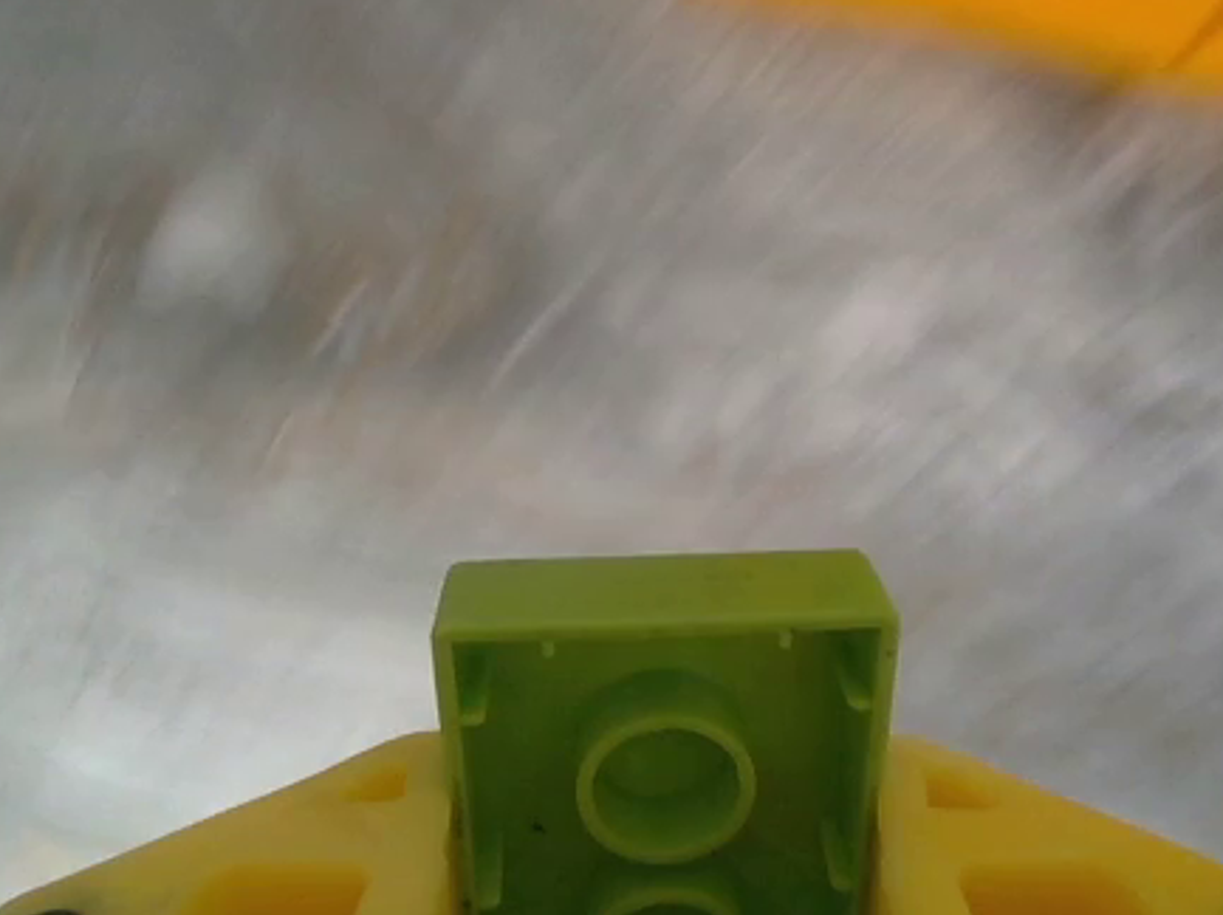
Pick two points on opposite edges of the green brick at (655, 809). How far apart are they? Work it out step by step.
Actual size ≈ 2.9 cm
Edge pixels: (458, 809), (874, 809)
Size in the image = 874 - 458 = 416 px
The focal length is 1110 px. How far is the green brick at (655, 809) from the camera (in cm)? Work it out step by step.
Distance from the camera = focal length · actual size / size in the image = 1110 · 2.9 / 416 = 7.7 cm
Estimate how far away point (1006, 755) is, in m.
0.248
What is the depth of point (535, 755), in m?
0.080
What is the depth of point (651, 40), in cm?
22.0
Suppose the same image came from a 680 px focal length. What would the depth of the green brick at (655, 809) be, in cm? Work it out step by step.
Distance from the camera = focal length · actual size / size in the image = 680 · 2.9 / 416 = 4.7 cm
